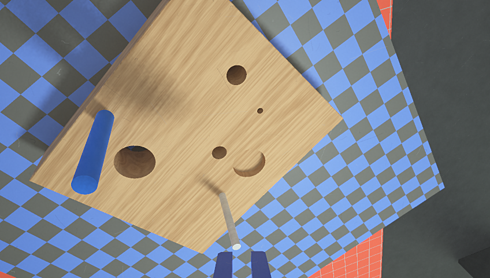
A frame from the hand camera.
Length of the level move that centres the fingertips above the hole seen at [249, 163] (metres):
0.030
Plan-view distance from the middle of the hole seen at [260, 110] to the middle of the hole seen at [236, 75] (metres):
0.032
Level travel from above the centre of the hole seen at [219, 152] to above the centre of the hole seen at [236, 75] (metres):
0.059
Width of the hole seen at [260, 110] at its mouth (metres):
0.004
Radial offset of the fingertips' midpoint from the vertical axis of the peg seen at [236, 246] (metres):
0.040
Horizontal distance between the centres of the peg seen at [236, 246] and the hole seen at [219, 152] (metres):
0.041
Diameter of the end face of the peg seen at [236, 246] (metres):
0.006
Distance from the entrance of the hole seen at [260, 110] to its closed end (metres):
0.006
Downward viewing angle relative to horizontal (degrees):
56
